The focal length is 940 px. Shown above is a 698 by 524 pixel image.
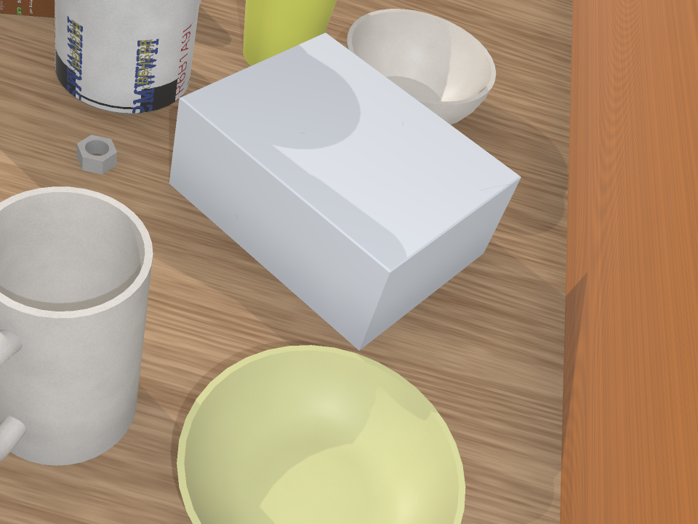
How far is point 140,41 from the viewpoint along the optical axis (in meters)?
0.514

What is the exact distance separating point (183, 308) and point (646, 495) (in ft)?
0.780

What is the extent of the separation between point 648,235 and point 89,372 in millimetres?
256

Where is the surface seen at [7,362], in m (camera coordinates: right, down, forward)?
(-0.128, 0.038, 0.351)

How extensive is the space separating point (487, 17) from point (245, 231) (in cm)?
32.8

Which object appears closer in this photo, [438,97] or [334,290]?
[334,290]

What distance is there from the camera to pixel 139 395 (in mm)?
433

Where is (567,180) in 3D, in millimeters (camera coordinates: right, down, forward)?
(143, -54, 612)

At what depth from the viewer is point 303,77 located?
516 mm

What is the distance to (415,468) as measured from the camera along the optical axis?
42.5 centimetres

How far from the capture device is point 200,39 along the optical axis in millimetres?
623

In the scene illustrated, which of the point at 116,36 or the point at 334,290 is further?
the point at 116,36

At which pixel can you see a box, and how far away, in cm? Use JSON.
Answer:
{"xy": [338, 183], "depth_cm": 46.5}

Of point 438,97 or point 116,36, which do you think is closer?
point 116,36

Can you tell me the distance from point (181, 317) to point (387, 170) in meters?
0.128

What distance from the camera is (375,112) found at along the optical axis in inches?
20.08

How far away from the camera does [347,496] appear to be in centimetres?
41.8

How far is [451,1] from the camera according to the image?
72.8cm
